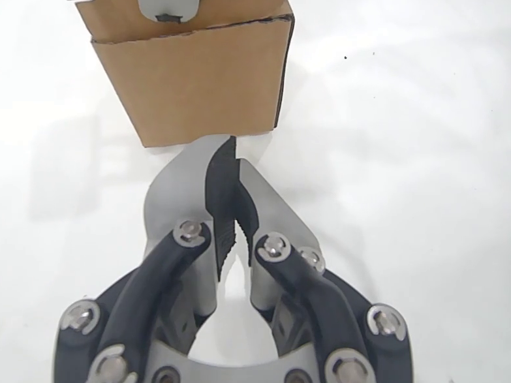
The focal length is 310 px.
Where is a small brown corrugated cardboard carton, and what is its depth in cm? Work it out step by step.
Pixel: (211, 74)
Edges: (101, 62), (293, 17)
Size in the image = √((293 − 101)² + (62 − 17)²) = 197 px
Actual size ≈ 8.7 cm
Distance = focal length × actual size ÷ size in the image = 310 × 8.7 ÷ 197 = 13.7 cm
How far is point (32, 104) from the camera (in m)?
0.213
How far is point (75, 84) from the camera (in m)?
0.219
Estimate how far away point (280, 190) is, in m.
0.182
